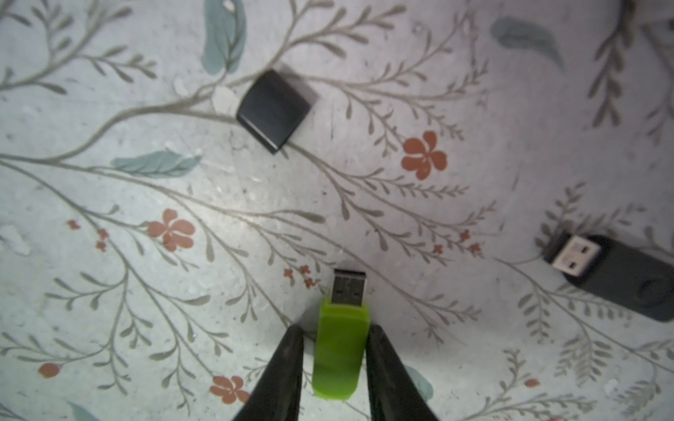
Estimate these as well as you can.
Checking: how far is the spot at pixel (104, 101) from my camera right now?
Options: 7 cm | 3 cm
7 cm

What's the difference between how far the spot at pixel (464, 400) is and how far the spot at pixel (531, 177) is from the camera? Round it.
3 cm

How far into the scene is the spot at pixel (398, 323), counting from the camera?
Options: 10 cm | 17 cm
10 cm

Depth of the spot at pixel (376, 388) from the viewer?
Options: 11 cm | 16 cm | 8 cm | 5 cm
8 cm

Less than 4 cm between the lens and the spot at pixel (363, 289)?
Options: Yes | No
No

